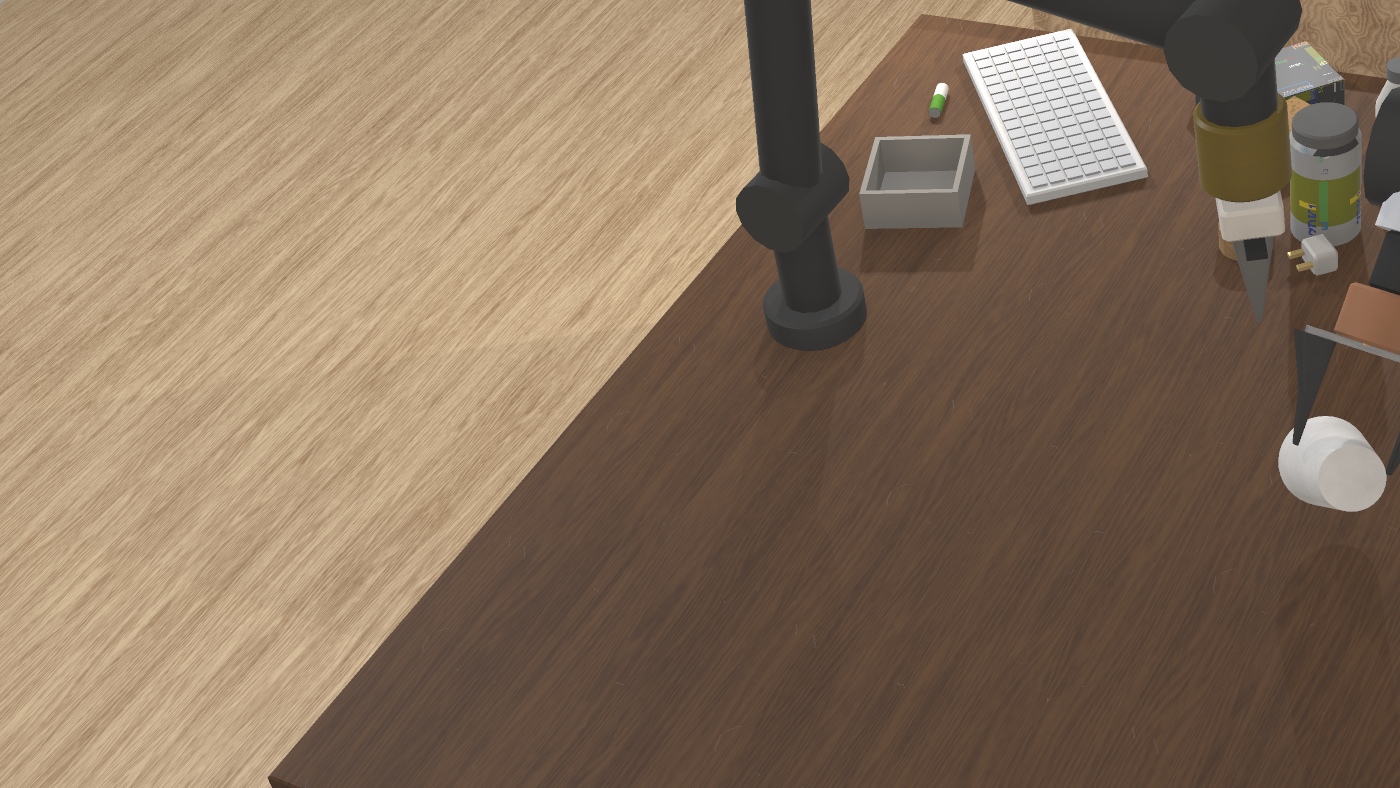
From this vantage point, how far off is the charger near (1316, 255)? Give it in metres. No need to be exact. Format: JSON -> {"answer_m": 2.1}
is the spot at pixel (346, 673) more distant from the lens than the tray near (917, 182)
Format: JSON -> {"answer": true}
Ranking the cup near (1332, 466) and the jar near (1326, 173) by distance from the camera, which comes out farther? Format: JSON -> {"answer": "jar"}
Could you figure out which of the spot at pixel (728, 187) and the spot at pixel (857, 319) is farther away? Format: JSON -> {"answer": "spot at pixel (728, 187)"}
